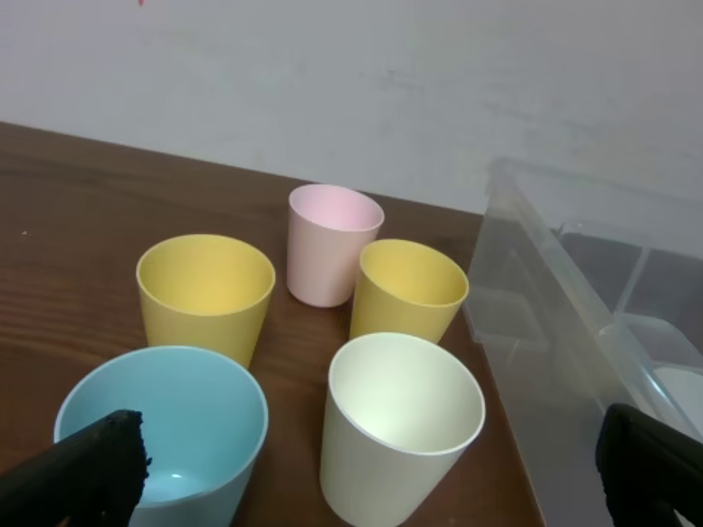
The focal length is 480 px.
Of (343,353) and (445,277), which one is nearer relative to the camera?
(343,353)

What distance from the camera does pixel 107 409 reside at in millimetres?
202

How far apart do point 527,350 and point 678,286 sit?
0.267 metres

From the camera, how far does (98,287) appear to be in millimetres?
356

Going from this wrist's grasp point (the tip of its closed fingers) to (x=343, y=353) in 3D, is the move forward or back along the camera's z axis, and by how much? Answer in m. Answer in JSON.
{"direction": "forward", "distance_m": 0.143}

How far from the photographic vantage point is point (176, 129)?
560 millimetres

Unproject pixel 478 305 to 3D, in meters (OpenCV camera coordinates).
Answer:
(0.107, 0.035, 0.400)

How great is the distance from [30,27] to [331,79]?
31.8 centimetres

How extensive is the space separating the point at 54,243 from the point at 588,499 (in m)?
0.409

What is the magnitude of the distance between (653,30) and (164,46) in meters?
0.527

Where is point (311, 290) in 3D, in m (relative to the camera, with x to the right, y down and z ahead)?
(-0.032, 0.022, 0.384)

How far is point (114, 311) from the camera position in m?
0.339

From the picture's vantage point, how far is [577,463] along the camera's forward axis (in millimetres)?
225

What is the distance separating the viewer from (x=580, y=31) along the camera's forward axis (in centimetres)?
50.3

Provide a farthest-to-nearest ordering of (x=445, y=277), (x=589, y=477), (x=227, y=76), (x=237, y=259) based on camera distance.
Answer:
(x=227, y=76), (x=445, y=277), (x=237, y=259), (x=589, y=477)

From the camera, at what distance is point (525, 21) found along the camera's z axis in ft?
1.633

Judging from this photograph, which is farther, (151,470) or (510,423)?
(510,423)

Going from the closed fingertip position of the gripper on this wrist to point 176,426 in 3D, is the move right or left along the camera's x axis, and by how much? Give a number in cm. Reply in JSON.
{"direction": "left", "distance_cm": 8.6}

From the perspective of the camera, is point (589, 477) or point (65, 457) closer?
point (65, 457)

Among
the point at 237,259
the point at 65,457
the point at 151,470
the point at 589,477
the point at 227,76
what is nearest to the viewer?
the point at 65,457

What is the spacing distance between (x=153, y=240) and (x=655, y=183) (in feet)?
1.968

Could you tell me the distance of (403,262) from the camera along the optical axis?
344mm

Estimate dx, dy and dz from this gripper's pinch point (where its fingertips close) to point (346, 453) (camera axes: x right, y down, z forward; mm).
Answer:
(-3, 52, 120)

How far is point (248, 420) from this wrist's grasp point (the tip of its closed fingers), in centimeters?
12.9

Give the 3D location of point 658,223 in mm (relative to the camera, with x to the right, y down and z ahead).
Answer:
(280, -37, 424)

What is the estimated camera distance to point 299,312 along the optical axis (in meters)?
0.383

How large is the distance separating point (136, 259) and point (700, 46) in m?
0.621
